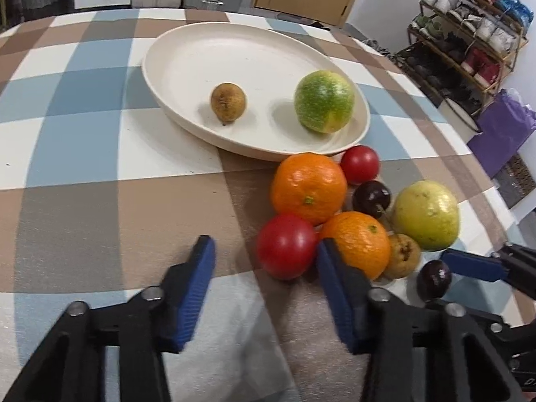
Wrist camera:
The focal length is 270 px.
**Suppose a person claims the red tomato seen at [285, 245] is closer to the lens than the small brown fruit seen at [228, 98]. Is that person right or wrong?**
right

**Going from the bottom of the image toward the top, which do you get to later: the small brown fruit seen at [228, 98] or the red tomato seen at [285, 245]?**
the small brown fruit

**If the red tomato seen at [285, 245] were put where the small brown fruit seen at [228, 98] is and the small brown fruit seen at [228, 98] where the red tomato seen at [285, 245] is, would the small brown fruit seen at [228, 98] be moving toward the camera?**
yes

